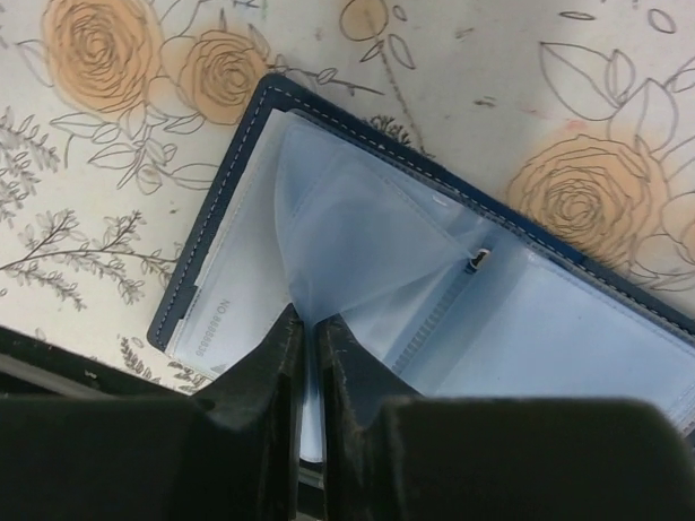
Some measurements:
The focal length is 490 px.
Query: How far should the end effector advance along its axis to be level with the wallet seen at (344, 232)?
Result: About 1.1 centimetres along the axis.
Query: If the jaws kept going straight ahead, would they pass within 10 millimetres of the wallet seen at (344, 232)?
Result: no
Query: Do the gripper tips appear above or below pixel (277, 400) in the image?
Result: In the image, the gripper tips are above pixel (277, 400).
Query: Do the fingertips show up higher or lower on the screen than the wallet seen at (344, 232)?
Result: The fingertips are lower in the picture.
